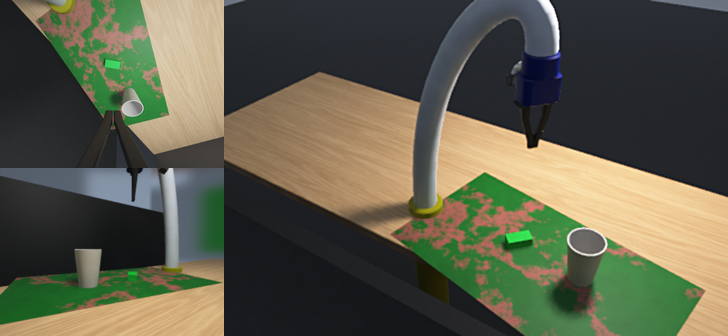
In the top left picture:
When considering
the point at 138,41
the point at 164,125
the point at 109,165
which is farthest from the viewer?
the point at 109,165

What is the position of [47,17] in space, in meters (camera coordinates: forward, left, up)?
(0.307, 0.226, 0.232)

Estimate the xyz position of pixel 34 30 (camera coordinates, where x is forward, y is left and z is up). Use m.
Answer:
(0.806, 0.709, 0.495)

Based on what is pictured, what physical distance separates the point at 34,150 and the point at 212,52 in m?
0.853

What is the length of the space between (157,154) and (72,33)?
3.002ft

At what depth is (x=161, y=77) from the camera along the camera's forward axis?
0.381m

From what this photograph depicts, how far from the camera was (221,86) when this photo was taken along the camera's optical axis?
38.1 cm

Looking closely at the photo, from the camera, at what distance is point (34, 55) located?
668 mm

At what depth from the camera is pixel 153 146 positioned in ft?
2.023

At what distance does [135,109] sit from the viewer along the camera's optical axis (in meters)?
0.365

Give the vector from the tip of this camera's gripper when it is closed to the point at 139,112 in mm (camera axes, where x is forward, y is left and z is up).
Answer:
(216, -106, -70)

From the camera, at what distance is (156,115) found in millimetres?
483

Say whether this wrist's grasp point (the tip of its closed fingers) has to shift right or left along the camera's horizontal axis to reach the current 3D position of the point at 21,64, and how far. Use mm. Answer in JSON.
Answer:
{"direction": "left", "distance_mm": 576}

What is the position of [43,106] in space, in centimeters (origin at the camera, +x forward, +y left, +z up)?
(53.8, 42.0, -14.0)

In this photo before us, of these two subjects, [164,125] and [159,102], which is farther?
[164,125]

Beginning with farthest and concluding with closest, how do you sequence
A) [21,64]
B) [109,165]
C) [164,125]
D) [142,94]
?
1. [109,165]
2. [21,64]
3. [164,125]
4. [142,94]

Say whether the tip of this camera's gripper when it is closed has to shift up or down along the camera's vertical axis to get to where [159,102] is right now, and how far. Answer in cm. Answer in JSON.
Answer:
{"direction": "down", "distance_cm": 5.1}

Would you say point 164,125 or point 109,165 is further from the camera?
point 109,165

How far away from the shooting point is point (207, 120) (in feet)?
1.559

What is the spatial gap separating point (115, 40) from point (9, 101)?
576 millimetres

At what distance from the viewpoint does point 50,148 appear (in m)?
0.466

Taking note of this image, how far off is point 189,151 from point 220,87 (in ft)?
1.492

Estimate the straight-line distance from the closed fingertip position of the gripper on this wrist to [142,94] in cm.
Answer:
33.3

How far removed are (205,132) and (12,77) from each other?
1.141 m

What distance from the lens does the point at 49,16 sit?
0.305 meters

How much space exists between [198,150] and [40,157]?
0.882 m

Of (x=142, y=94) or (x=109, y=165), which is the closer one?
(x=142, y=94)
